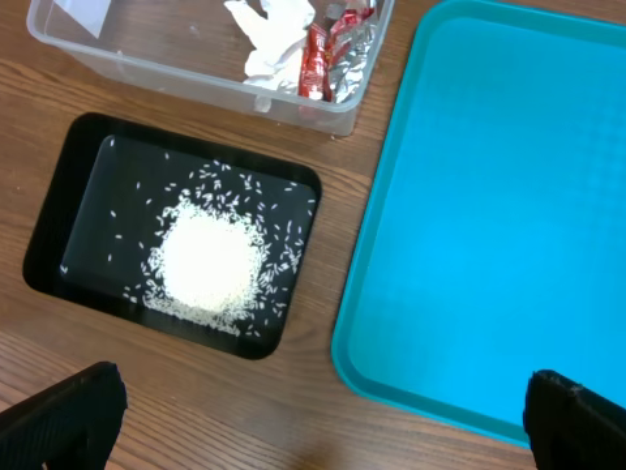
From where the picture was taken, the spot at [517, 50] is about 42.6 centimeters away.
From where the picture was taken, the spot at [537, 217] is about 40.5 centimeters away.
From where the picture was taken, the spot at [230, 415] is about 42.0 centimeters away.
